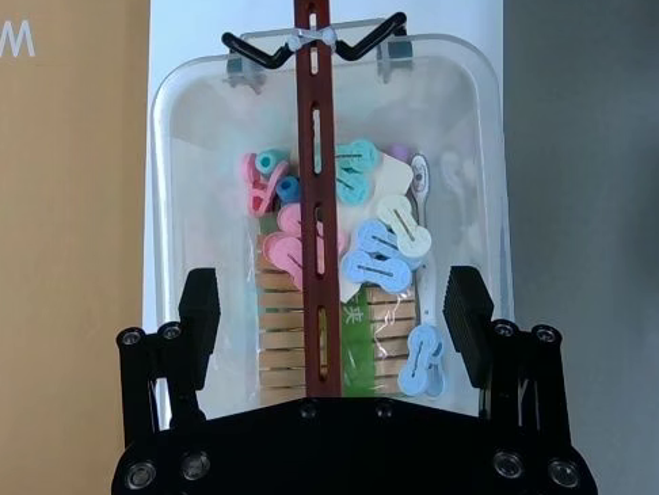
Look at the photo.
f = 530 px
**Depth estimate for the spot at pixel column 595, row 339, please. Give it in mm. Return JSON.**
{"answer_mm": 960}

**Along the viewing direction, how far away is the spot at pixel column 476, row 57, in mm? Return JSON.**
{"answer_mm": 299}

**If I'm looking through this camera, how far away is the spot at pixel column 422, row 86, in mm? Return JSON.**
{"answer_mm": 336}

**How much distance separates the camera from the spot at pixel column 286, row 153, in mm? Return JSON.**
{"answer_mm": 430}

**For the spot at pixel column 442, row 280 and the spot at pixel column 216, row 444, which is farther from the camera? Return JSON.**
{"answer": "spot at pixel column 442, row 280"}

